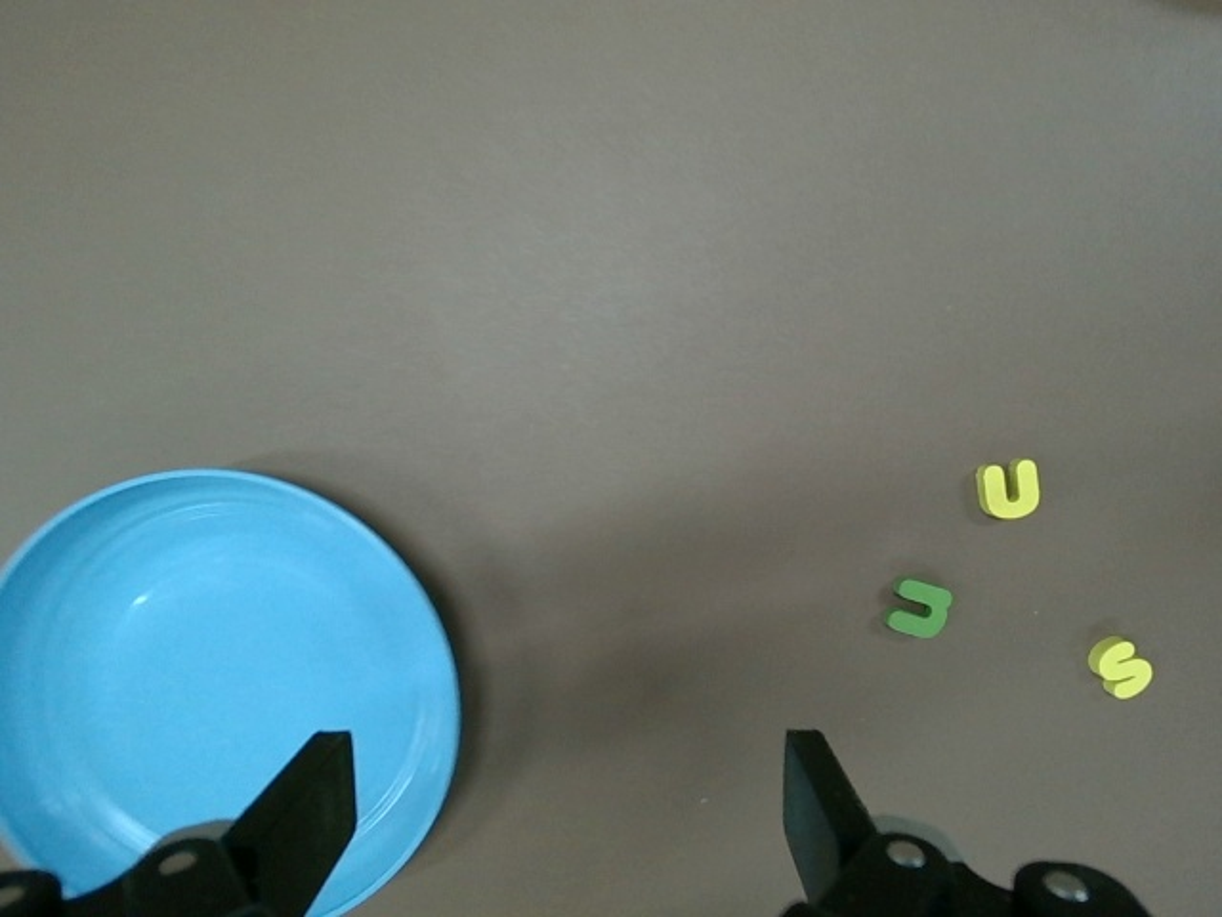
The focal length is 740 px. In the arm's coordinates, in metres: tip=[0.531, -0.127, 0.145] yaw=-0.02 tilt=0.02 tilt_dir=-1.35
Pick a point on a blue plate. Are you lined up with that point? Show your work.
Blue plate: at (201, 619)
Where the gripper would land: (592, 575)
Error right in the image ≈ -0.167 m
Error up in the image ≈ -0.014 m
Image right, in the arm's axes = (cos(yaw), sin(yaw)) = (cos(-0.02), sin(-0.02)) = (1.000, -0.020)
Image up, in the arm's axes = (-sin(yaw), cos(yaw)) = (0.020, 1.000)
Move = error right × image right + error up × image up = -0.167 × (1.000, -0.020) + (-0.014) × (0.020, 1.000) = (-0.167, -0.011) m
Goal = tip + move = (0.531, -0.127) + (-0.167, -0.011) = (0.364, -0.138) m
Distance to move = √((-0.167)² + (-0.011)²) = 0.167 m
Lined up (within 0.02 m)? 0.167 ≥ 0.02, so no
